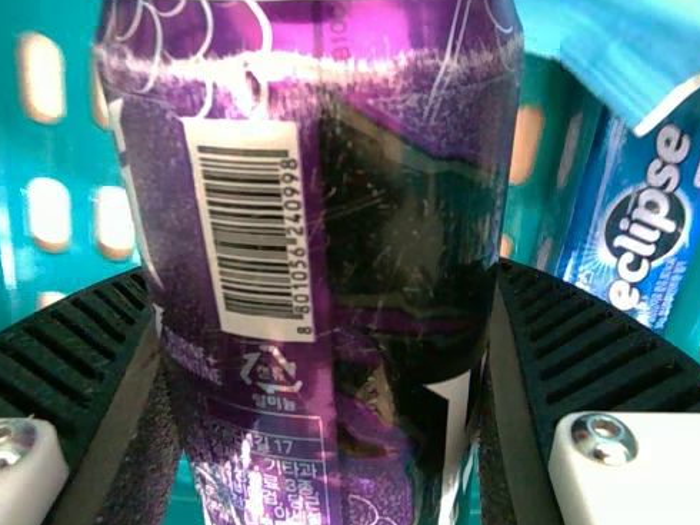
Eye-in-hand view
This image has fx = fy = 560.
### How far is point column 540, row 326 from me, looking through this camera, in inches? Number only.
4

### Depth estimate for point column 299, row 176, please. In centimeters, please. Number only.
6

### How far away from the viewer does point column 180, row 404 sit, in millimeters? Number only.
92

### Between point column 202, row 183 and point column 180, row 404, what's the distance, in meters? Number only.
0.04

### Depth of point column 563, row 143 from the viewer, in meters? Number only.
0.14

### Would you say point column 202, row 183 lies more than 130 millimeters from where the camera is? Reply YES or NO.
NO

